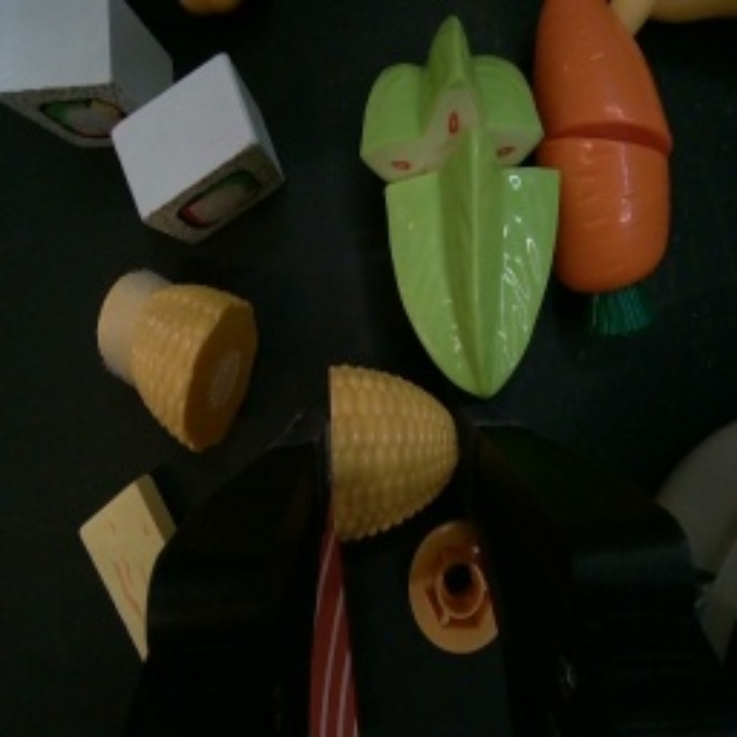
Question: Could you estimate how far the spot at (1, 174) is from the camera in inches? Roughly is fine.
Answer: 6 inches

